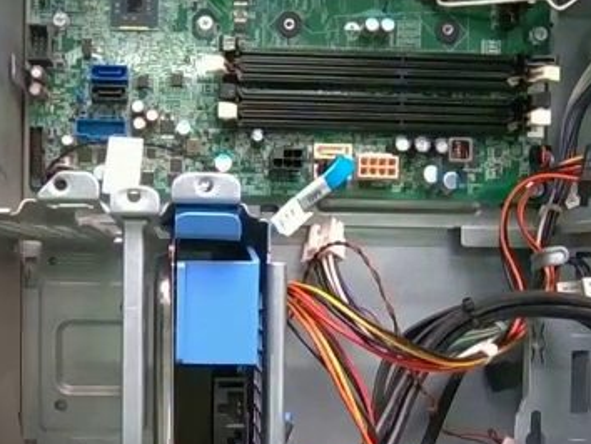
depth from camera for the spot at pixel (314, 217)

12.8 inches

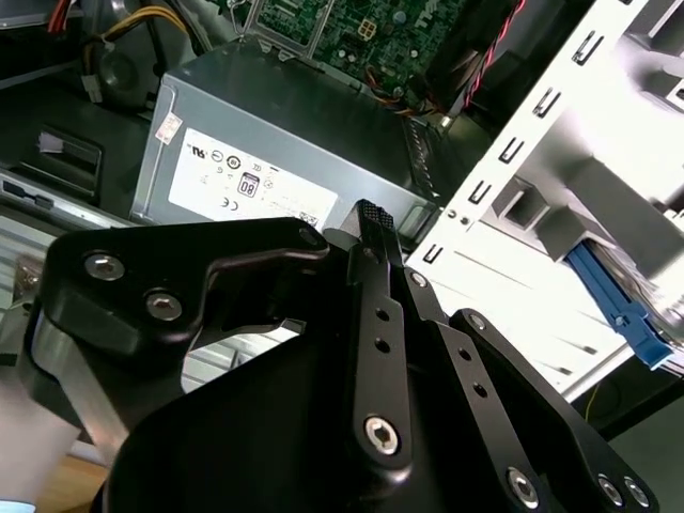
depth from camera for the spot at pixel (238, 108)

7.5 inches

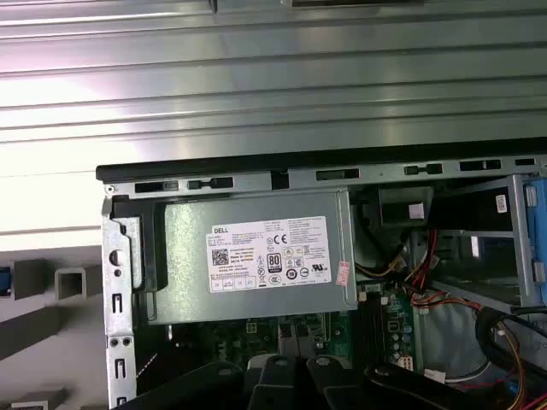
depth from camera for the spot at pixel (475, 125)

15.2 inches

